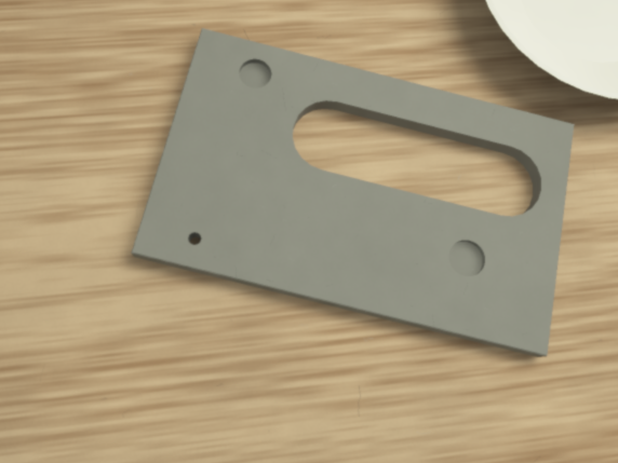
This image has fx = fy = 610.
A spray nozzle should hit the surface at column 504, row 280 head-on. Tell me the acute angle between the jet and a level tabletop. 90°
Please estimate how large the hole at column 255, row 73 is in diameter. 0.7 inches
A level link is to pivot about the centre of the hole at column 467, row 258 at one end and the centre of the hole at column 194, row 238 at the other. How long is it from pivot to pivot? 5.2 inches
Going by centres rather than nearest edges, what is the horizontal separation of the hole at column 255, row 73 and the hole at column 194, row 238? 3.6 inches
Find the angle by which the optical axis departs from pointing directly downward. 16°
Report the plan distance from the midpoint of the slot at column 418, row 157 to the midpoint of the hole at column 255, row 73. 3.7 inches
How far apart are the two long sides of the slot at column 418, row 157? 1.5 inches
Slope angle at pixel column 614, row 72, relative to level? 31°
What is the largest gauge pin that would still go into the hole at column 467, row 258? 0.7 inches
